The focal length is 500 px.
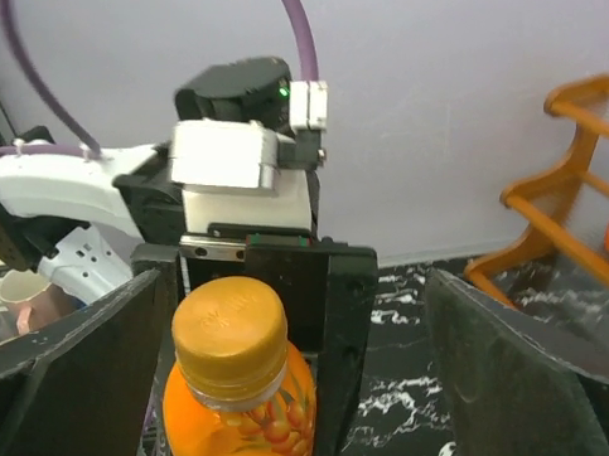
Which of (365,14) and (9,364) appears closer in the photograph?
(9,364)

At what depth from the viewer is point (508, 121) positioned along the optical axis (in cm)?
74.9

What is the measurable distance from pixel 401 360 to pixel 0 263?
2.377 feet

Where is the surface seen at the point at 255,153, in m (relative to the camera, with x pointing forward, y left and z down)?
(0.185, 0.019, -0.028)

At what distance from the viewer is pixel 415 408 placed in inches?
25.06

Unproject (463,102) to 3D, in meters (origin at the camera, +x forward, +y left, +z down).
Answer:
(0.722, -0.233, -0.184)

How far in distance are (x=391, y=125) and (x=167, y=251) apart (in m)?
0.571

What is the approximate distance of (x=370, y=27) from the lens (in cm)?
64.0

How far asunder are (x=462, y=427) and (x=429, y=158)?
0.697m

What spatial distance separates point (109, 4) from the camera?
23.22 inches

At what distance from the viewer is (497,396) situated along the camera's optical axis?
0.314ft

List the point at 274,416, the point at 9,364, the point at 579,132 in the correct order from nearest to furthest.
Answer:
1. the point at 9,364
2. the point at 274,416
3. the point at 579,132

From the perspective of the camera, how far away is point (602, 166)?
0.729 m

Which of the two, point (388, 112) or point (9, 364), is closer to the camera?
point (9, 364)

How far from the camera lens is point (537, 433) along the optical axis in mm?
80

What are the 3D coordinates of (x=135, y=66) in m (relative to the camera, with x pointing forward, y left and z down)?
(0.640, 0.223, -0.214)

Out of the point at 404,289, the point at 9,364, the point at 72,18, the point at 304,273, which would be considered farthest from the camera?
the point at 404,289

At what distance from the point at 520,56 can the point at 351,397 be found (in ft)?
2.039

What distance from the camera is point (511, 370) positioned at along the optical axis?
0.089 meters

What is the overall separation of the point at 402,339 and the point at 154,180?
49.1 centimetres

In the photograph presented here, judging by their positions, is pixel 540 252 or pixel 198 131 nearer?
pixel 198 131

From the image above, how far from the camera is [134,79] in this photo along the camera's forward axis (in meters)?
0.651

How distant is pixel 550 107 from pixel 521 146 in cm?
16.8
